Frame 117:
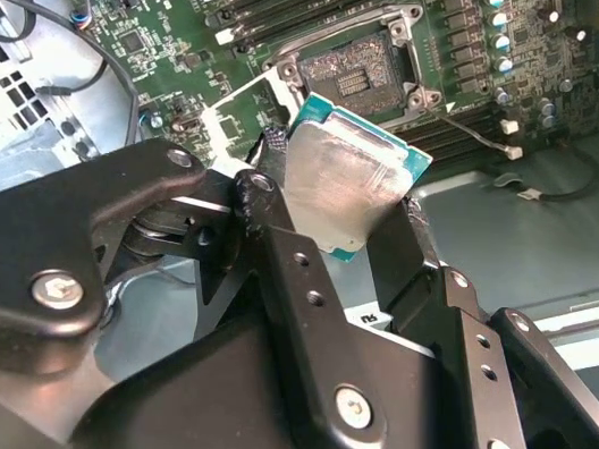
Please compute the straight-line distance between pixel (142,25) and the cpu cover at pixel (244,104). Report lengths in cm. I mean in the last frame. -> Estimated: 7.8 cm.
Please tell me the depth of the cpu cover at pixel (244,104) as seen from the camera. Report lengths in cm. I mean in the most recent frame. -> Roughly 30.0 cm from the viewpoint.
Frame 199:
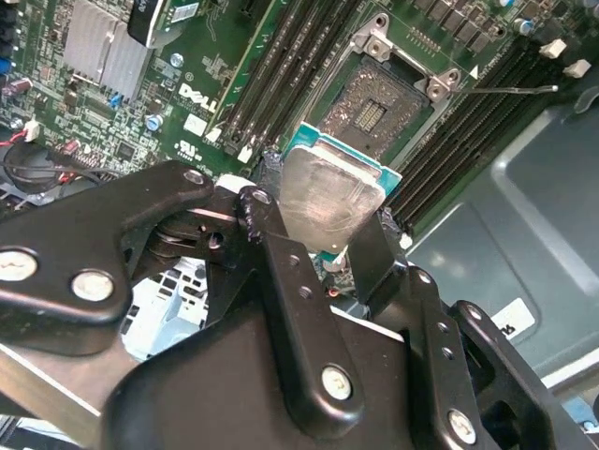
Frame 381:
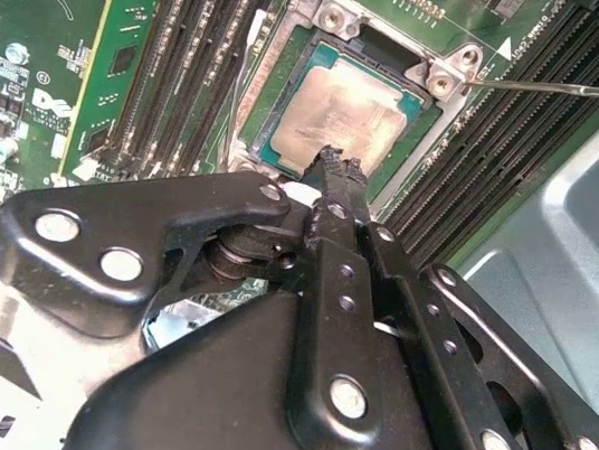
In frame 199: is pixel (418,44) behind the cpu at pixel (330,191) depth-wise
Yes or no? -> Yes.
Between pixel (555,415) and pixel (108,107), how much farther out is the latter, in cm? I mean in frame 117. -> 22.4 cm more distance.
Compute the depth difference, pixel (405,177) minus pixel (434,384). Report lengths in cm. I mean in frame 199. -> Around 19.0 cm deeper.
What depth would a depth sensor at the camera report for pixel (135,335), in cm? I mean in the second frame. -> 27.1 cm from the camera.
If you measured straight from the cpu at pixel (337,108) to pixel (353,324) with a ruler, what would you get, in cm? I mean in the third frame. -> I get 10.6 cm.
